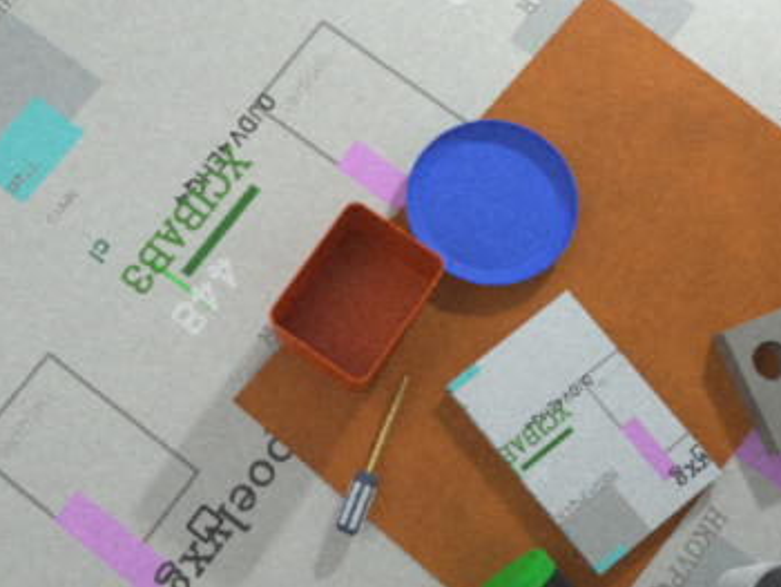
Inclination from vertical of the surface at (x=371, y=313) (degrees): 90
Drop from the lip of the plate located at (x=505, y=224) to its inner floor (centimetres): 1.1
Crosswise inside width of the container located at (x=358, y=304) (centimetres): 8.3
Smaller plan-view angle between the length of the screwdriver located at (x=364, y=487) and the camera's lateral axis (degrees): 69
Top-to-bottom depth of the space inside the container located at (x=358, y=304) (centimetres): 7.2
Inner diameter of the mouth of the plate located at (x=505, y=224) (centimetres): 13.6
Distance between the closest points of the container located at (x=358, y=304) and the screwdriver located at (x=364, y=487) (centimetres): 1.9
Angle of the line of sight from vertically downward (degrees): 13
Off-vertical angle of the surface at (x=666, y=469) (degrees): 90
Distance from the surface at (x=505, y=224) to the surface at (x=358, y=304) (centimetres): 13.6
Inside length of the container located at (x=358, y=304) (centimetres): 10.9
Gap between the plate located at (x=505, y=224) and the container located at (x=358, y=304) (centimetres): 0.9
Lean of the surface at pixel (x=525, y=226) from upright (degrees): 90
